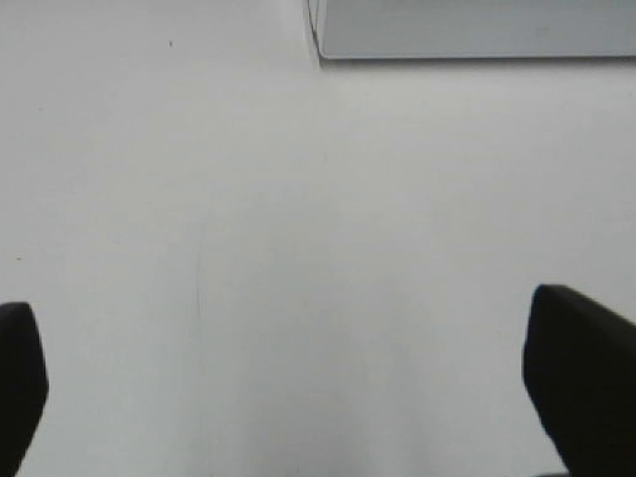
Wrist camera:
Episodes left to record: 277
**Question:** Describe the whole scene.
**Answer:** A plain, pale surface with a few small dark specks fills most of the view. A flat grey panel with a dark lower edge is partly visible at the top right, and dark shapes that look like gripper fingers intrude from both sides.

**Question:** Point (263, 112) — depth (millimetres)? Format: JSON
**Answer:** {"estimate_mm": 483}

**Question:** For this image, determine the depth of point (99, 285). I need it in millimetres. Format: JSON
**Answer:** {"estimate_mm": 383}

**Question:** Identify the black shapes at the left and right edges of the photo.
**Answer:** They look like the fingers of the gripper that the camera is mounted on.

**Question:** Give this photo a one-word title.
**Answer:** Emptiness

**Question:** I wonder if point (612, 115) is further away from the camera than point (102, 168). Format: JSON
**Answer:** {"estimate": true}

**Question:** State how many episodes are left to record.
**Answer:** 277 episodes

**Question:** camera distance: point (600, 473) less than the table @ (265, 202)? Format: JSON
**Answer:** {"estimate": true}

